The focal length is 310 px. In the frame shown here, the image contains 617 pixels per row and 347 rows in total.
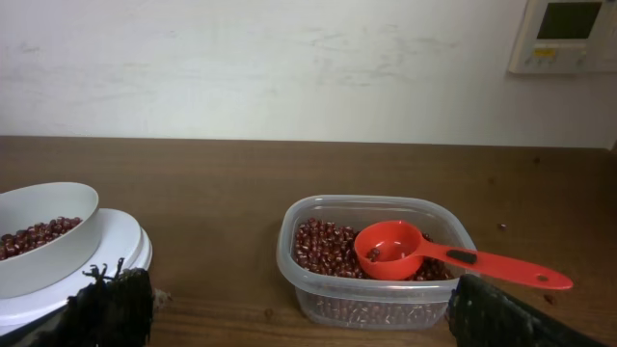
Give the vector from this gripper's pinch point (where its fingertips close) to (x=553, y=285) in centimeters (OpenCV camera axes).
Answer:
(15.6, 3.6, 10.0)

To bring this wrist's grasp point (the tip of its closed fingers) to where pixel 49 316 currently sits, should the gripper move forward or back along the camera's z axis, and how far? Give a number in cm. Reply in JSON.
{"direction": "back", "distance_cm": 3.1}

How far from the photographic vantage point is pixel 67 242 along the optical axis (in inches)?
10.00

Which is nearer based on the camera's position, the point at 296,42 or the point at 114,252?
the point at 114,252

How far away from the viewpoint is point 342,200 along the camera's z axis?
31.6 centimetres

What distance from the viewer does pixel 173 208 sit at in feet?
1.41

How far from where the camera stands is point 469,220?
40.8cm

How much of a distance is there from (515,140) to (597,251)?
0.30m

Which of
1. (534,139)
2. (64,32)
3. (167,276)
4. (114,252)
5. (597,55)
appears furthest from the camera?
(534,139)

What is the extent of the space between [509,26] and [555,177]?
0.26 meters

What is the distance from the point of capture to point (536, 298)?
0.30m

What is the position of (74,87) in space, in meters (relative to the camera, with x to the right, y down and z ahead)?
(-0.451, -0.166, 0.605)

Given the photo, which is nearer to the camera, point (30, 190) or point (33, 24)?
point (30, 190)

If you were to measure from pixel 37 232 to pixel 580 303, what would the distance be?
52.9 cm

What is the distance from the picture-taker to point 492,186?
18.98 inches

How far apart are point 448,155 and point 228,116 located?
0.43m

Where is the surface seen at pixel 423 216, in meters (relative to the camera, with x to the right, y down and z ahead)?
(0.116, 0.043, 0.306)

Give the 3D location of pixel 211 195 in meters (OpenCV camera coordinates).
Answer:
(-0.138, 0.033, 0.458)

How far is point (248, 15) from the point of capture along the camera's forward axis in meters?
0.53

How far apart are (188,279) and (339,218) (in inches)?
6.58

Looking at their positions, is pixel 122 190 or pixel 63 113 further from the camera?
pixel 63 113

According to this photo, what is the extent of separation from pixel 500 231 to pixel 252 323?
1.037 ft

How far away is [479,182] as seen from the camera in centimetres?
49.1

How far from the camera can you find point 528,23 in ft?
1.66

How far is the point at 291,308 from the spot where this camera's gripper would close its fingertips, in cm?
21.5

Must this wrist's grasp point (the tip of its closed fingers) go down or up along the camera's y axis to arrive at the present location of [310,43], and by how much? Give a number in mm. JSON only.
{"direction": "up", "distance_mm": 260}

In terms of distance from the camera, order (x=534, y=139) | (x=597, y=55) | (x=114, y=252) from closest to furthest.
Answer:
(x=114, y=252) < (x=597, y=55) < (x=534, y=139)
